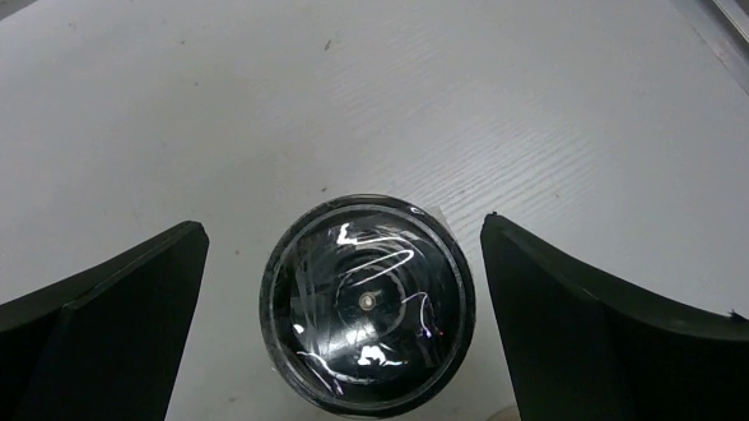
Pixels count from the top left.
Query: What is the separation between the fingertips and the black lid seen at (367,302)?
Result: 22mm
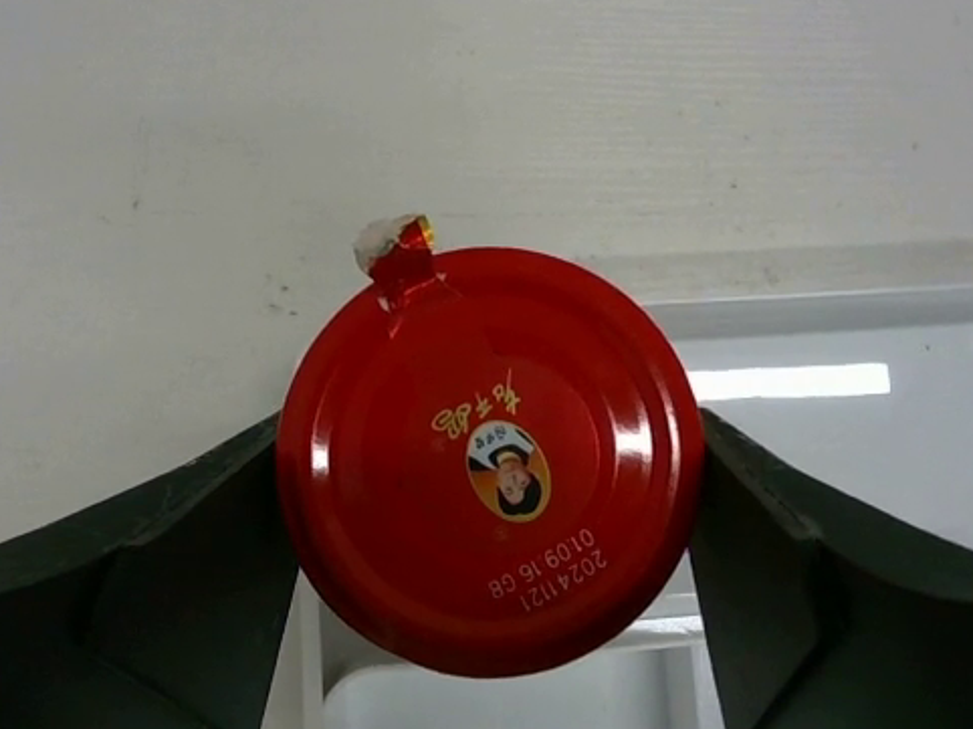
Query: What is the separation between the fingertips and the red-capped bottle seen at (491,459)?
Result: 29mm
